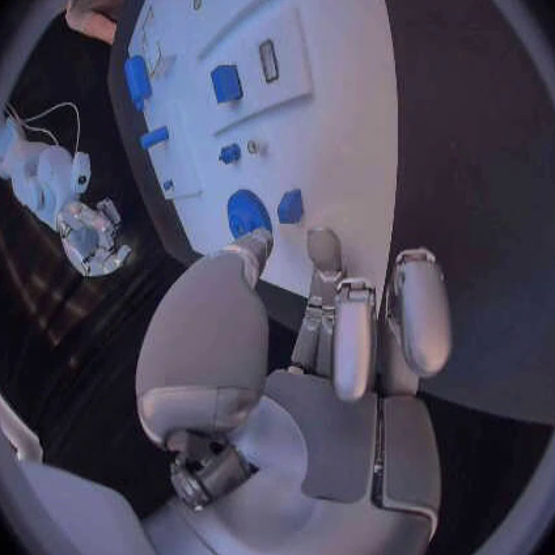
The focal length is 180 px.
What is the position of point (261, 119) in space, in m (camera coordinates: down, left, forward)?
(-0.108, 0.015, 0.128)

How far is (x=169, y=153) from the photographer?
0.226 m

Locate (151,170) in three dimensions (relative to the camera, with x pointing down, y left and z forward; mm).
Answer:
(-207, 314, 340)

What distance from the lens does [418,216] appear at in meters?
0.101

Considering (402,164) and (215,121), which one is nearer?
(402,164)

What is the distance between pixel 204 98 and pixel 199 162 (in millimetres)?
83

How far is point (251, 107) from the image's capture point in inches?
4.54

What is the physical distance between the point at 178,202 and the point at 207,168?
16.1cm

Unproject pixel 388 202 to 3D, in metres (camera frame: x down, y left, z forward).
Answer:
(-0.044, -0.081, 0.109)

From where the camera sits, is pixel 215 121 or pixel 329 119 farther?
pixel 215 121

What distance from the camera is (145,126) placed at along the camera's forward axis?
0.241 metres

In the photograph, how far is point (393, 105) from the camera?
7.0 cm

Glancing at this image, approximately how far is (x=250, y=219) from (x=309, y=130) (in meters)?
0.098

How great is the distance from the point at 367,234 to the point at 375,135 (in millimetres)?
66

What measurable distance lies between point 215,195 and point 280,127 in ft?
0.463

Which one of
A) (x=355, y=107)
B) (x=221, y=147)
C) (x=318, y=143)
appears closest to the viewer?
(x=355, y=107)

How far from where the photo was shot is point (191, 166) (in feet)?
0.708

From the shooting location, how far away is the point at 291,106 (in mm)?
107

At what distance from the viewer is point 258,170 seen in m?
0.164

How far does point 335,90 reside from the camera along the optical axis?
0.083 m

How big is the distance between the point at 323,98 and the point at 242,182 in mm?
119

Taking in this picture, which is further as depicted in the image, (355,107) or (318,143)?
(318,143)

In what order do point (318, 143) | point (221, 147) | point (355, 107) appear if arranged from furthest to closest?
1. point (221, 147)
2. point (318, 143)
3. point (355, 107)
